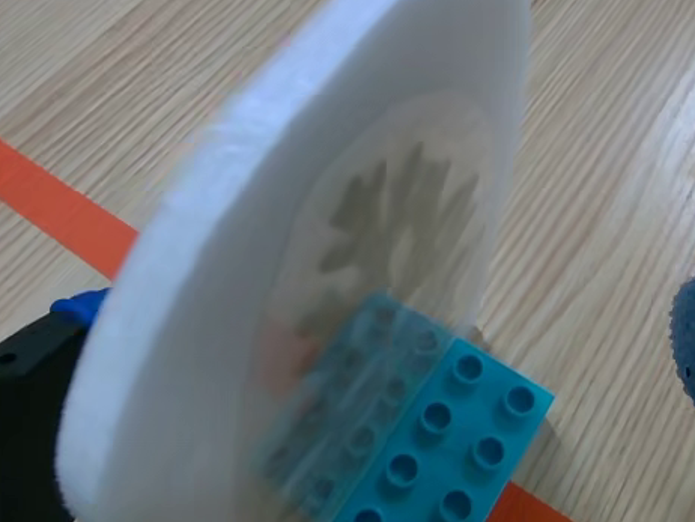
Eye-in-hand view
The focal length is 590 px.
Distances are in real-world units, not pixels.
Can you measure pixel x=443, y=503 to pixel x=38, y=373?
104 mm
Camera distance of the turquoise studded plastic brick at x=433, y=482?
148 mm
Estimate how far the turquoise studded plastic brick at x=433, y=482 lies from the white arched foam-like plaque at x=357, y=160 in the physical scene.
111 mm
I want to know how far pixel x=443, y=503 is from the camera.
145 mm
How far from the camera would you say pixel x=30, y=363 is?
76 mm
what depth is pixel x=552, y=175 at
215 mm
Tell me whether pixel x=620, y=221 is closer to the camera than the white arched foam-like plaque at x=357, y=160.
nope
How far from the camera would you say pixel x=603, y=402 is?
173 mm
